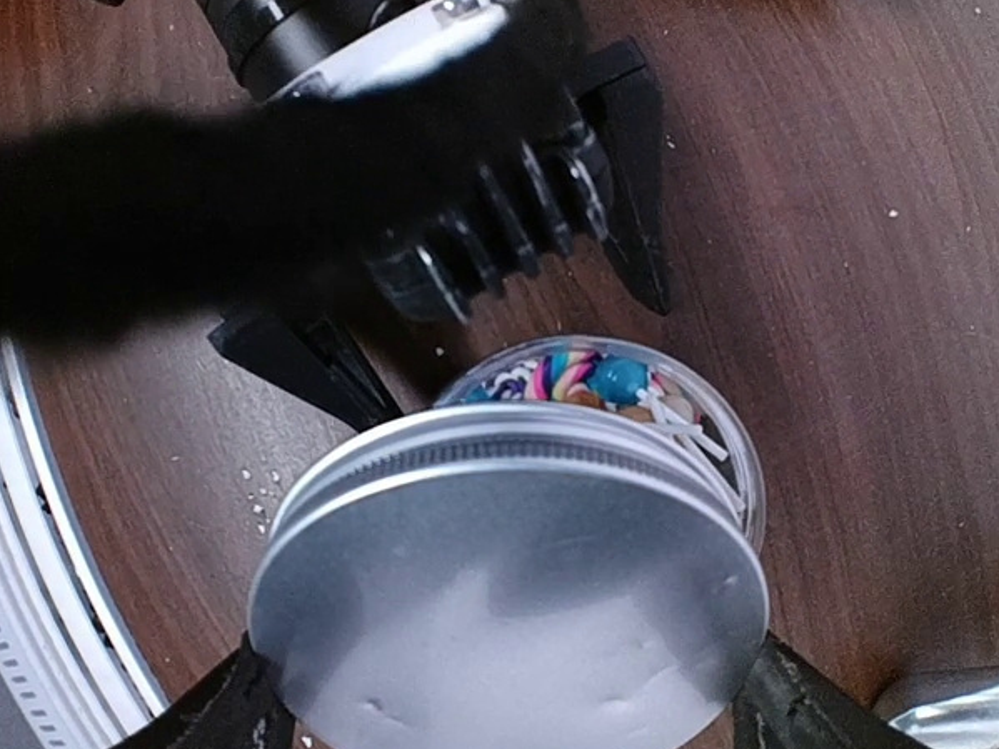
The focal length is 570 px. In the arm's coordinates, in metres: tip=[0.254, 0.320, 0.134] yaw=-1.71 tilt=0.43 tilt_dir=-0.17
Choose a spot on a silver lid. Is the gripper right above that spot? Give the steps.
Silver lid: at (502, 588)
Where the gripper would land: (511, 671)
Error right in the picture ~ -0.001 m
Error up in the picture ~ 0.025 m
Picture right, in the arm's axes = (cos(yaw), sin(yaw)) = (cos(-1.71), sin(-1.71)) = (-0.139, -0.990)
Picture up, in the arm's axes = (-sin(yaw), cos(yaw)) = (0.990, -0.139)
Move = error right * picture right + error up * picture up = -0.001 * (-0.139, -0.990) + 0.025 * (0.990, -0.139) = (0.025, -0.002) m
New position = tip + move = (0.254, 0.320) + (0.025, -0.002) = (0.279, 0.318) m
Distance to move = sqrt(0.025**2 + (-0.002)**2) = 0.025 m
Lined up (within 0.02 m)? 0.025 >= 0.02, so no
